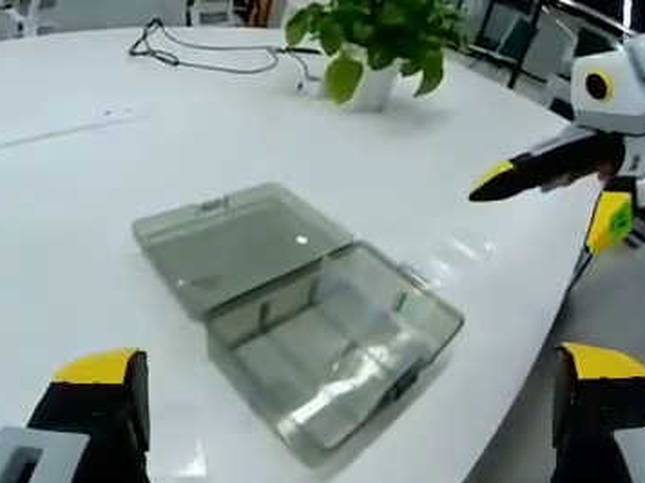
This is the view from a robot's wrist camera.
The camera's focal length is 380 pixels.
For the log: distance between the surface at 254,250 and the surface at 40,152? Estimated: 314 millimetres.
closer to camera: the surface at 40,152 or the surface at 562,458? The surface at 562,458 is nearer.
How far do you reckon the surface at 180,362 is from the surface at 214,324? Roughly 48 millimetres.
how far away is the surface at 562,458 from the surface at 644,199 They're about 189 millimetres apart.
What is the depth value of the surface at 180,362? Looks like 247 millimetres.
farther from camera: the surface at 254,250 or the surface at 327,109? That's the surface at 327,109.
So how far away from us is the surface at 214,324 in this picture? Maybe 233 millimetres.
